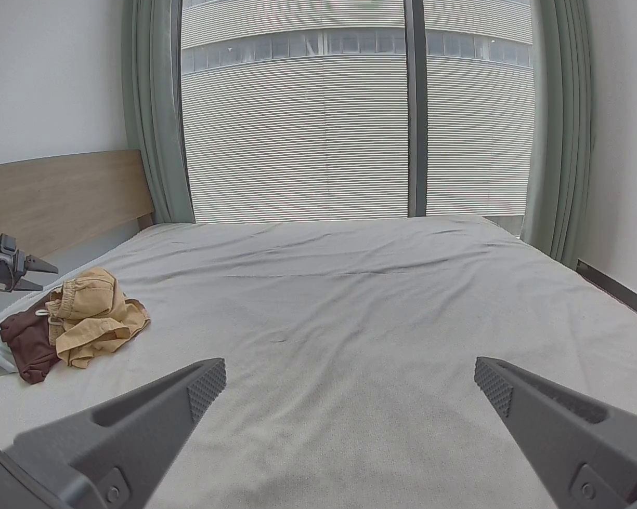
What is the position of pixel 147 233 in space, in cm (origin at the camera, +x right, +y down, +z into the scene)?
(-94.8, -9.5, 137.4)

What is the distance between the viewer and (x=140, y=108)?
1.302 m

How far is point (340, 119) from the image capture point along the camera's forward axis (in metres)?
1.417

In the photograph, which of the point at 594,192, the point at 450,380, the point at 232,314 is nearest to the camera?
the point at 450,380

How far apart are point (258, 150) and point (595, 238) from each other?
213.7cm

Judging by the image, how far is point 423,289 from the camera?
2.326ft

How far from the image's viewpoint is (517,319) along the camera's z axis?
1.705 ft

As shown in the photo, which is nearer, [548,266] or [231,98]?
[548,266]

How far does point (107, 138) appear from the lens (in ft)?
4.081

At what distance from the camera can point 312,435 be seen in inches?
14.20

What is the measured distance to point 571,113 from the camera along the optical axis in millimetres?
991

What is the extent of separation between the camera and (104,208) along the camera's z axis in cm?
117.8

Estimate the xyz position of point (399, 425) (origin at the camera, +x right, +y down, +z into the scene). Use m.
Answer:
(0.112, 0.254, 0.353)

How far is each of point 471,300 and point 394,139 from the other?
113.2 centimetres

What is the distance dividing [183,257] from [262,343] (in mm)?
668

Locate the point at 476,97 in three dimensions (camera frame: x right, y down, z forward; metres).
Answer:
(0.869, -0.862, 1.185)

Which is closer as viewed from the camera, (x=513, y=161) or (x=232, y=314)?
(x=232, y=314)

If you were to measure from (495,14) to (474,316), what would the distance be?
5.614ft

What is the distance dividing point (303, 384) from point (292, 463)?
0.147 metres

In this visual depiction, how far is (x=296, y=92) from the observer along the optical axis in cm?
137.8

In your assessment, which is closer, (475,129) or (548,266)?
(548,266)

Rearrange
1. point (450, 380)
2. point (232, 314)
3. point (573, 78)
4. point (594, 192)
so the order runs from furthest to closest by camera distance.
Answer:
point (594, 192) → point (573, 78) → point (232, 314) → point (450, 380)

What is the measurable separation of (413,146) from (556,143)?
853 mm
